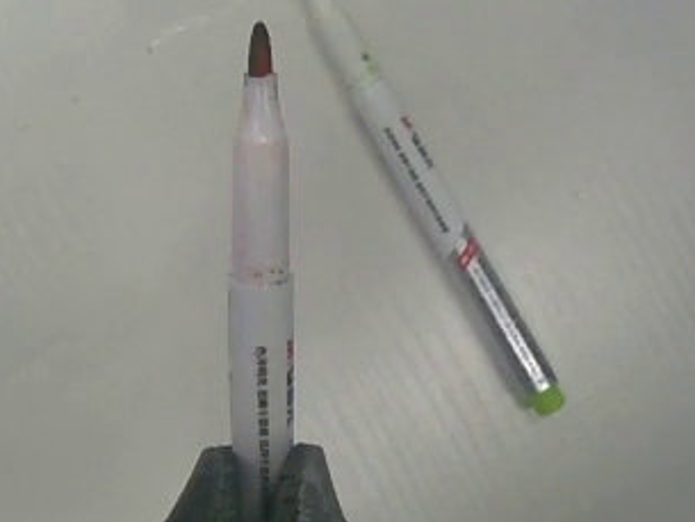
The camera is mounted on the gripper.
Prompt: How far does point (192, 94) lie from the point of view of this shot?
Response: The depth is 218 mm.

Prompt: How far does point (532, 35) lie from the point of view of this shot?
Response: The depth is 244 mm.

Prompt: How far does point (582, 181) lie from the point of view of this shot?
Response: The depth is 249 mm.

Prompt: How far does point (263, 279) lie from the point of view of this shot?
Response: The depth is 127 mm.

Prompt: How far does point (349, 188) lie from the point of view of this shot?
Response: The depth is 230 mm.

Prompt: How far does point (495, 105) lie from the point of view of this shot?
Response: The depth is 241 mm.

Prompt: How far does the camera sit from point (429, 274)?
Response: Roughly 236 mm.

Prompt: Can you estimate how far point (349, 188) is from point (495, 105)?
Response: I'd say 46 mm.

